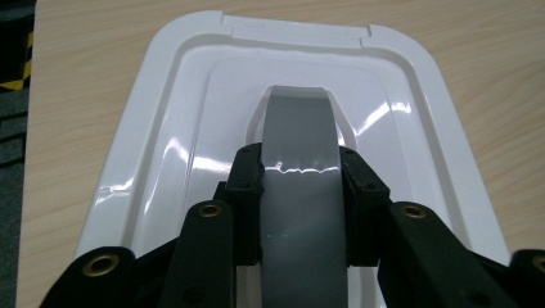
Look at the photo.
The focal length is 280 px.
[request] distance from camera to pixel x=279, y=289? Use meters. Reply in plain English.
[reply] 0.079 metres or so.
[request] Give me the direct distance from pixel x=3, y=204 to pixel x=306, y=202. Use meters. Reply in plain English.
[reply] Roughly 1.037 metres in a straight line.
[request] How far off is pixel x=161, y=208 from pixel x=57, y=50? Use meters. Reply in plain English.
[reply] Estimated: 0.172 metres.
[request] Can you measure pixel x=364, y=180 to pixel x=279, y=289? Use meters. Reply in plain English.
[reply] Estimated: 0.040 metres.
[request] Is pixel x=364, y=180 more than 0.17 metres from where the picture was taken? True or false?
[reply] false
[request] Where along the depth axis is pixel x=395, y=240, counting from the camera? Use meters. Reply in plain English.
[reply] That's 0.065 metres.
[request] Let me know the depth of pixel x=57, y=50. Use meters. Reply in plain English.
[reply] Looks like 0.222 metres.
